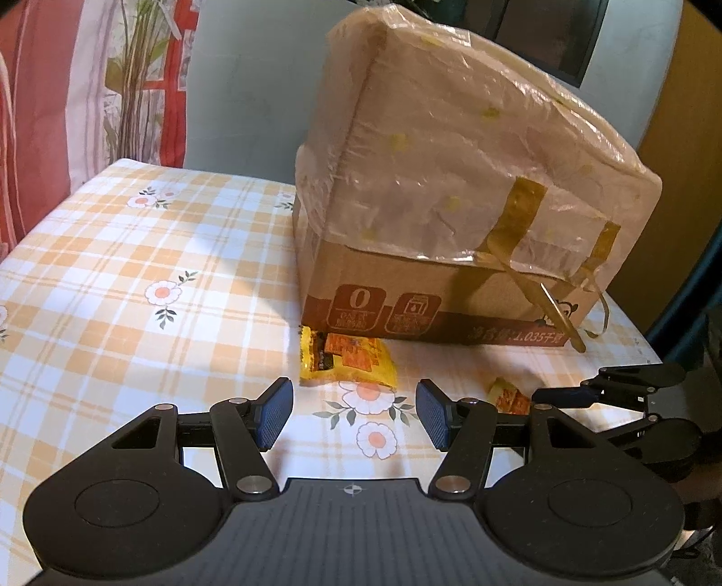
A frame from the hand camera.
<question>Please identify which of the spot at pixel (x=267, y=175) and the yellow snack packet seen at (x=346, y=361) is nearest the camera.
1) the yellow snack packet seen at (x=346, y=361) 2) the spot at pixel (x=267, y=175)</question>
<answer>1) the yellow snack packet seen at (x=346, y=361)</answer>
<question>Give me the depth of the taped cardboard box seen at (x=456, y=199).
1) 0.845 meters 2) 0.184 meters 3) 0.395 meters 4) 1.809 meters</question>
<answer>2) 0.184 meters</answer>
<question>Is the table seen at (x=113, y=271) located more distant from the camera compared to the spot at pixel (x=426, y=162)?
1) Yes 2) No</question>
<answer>1) Yes</answer>
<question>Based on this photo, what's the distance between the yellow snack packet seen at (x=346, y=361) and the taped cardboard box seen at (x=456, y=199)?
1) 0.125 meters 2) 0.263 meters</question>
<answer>1) 0.125 meters</answer>
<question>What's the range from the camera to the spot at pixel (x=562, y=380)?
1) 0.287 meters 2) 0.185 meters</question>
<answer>1) 0.287 meters</answer>
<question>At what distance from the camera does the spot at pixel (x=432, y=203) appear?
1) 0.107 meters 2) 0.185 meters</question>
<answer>2) 0.185 meters</answer>
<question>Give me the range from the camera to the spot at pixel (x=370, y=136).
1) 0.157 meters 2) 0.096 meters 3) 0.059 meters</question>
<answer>1) 0.157 meters</answer>
